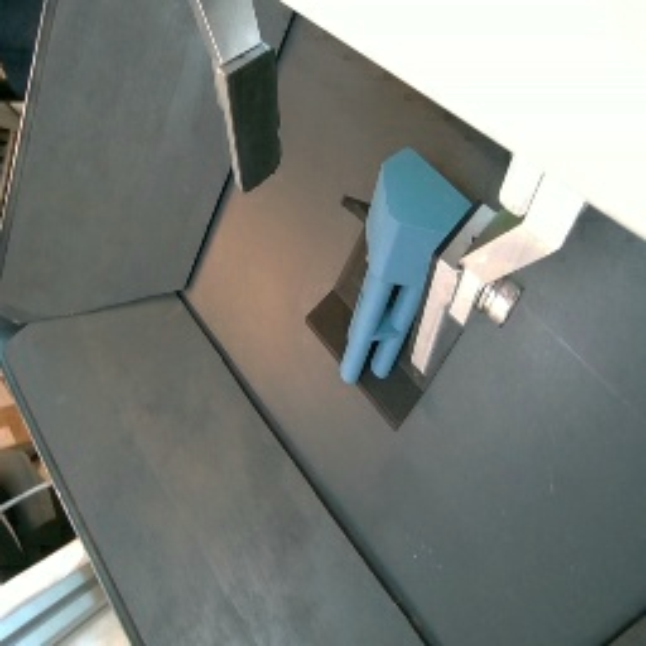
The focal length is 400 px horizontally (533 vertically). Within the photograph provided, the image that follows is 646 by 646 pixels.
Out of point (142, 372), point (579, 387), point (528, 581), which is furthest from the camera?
point (142, 372)

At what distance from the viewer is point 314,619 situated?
1.281ft

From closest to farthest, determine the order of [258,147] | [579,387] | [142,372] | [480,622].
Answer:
[258,147] → [579,387] → [480,622] → [142,372]

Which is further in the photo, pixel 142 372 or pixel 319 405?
pixel 142 372

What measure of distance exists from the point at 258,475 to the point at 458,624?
230mm

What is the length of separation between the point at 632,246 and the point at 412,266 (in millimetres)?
175

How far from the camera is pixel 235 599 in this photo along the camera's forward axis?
0.40 m

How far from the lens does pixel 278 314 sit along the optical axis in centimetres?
45.3

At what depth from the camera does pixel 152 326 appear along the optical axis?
0.51 meters

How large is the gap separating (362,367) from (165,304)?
29.9 centimetres

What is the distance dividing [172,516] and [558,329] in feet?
1.31

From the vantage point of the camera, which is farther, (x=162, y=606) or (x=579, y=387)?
(x=162, y=606)

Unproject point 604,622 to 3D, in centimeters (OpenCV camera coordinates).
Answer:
(23.5, 18.3, 31.8)

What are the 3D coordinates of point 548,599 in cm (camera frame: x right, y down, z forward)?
(20.2, 17.9, 33.7)

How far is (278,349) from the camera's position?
45.6 cm

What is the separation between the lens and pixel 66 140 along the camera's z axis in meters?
0.43

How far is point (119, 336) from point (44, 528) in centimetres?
105.9

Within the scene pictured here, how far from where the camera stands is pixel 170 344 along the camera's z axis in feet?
1.64

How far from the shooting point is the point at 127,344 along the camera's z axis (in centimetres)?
49.7

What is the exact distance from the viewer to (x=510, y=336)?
1.103ft

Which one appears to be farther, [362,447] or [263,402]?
[263,402]

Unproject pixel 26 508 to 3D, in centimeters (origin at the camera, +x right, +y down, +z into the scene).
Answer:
(-91.0, 43.8, 122.7)

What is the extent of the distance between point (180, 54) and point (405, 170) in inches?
11.07
